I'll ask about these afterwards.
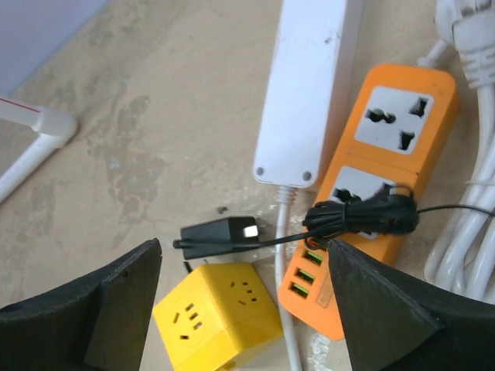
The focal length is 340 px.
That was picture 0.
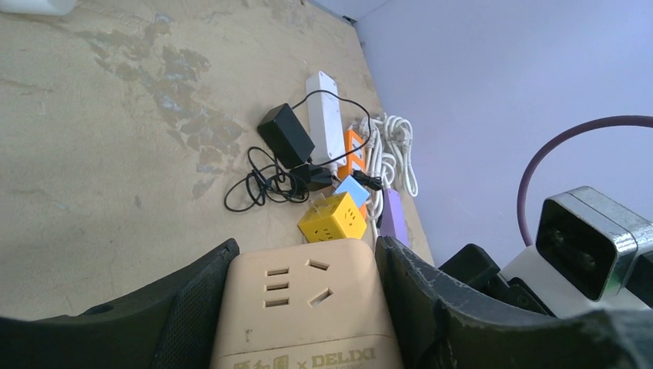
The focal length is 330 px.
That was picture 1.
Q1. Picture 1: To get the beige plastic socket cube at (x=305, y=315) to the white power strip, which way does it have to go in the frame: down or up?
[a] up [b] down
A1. a

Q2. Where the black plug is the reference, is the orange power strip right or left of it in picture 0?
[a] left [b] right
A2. b

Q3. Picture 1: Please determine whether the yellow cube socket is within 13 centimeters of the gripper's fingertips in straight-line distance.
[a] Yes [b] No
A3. b

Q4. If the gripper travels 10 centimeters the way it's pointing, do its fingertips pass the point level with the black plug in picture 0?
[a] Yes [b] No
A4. a

